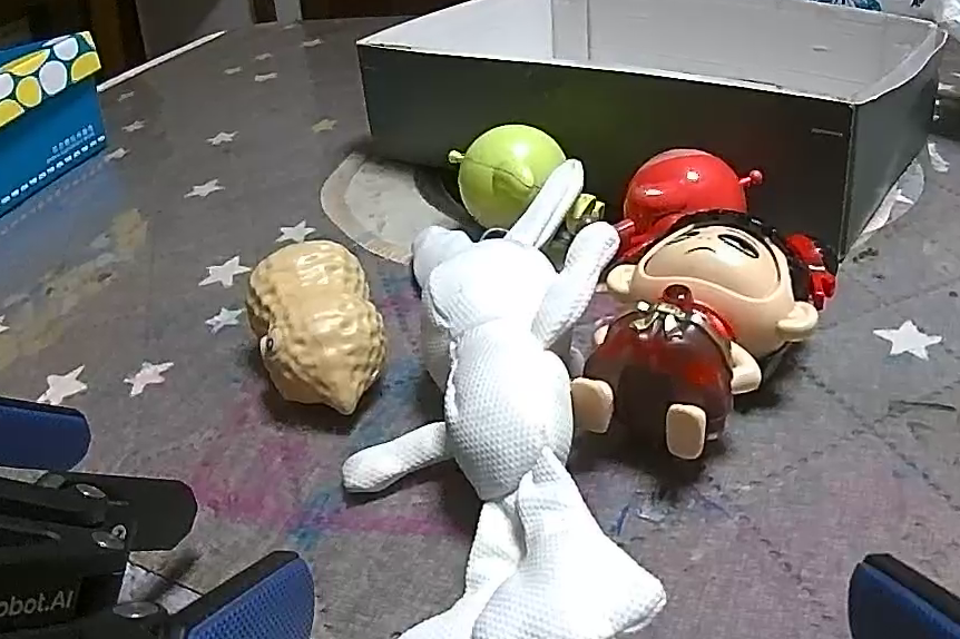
**Question:** Depth-wise, the white plush rabbit at pixel (552, 591) or the red toy at pixel (676, 184): which comes first? Reply in plain English.
**Answer:** Weighing the white plush rabbit at pixel (552, 591) against the red toy at pixel (676, 184) for camera distance, the nearer is the white plush rabbit.

**Question:** Teleop here, how wide is the tan nut-shaped toy at pixel (323, 345) so I can set the jaws? Reply in plain English.
**Answer:** A gripper closing on the tan nut-shaped toy at pixel (323, 345) needs an opening of about 1.6 inches.

**Question:** Which is further into the scene, the tan nut-shaped toy at pixel (323, 345) or the grey box at pixel (645, 43)? Reply in plain English.
**Answer:** Out of the tan nut-shaped toy at pixel (323, 345) and the grey box at pixel (645, 43), the one further from the camera is the grey box.

**Question:** In the actual world, the red toy at pixel (676, 184) is how far from the tan nut-shaped toy at pixel (323, 345)? Reply in plain English.
**Answer:** distance from the red toy at pixel (676, 184) to the tan nut-shaped toy at pixel (323, 345) is roughly 5.6 inches

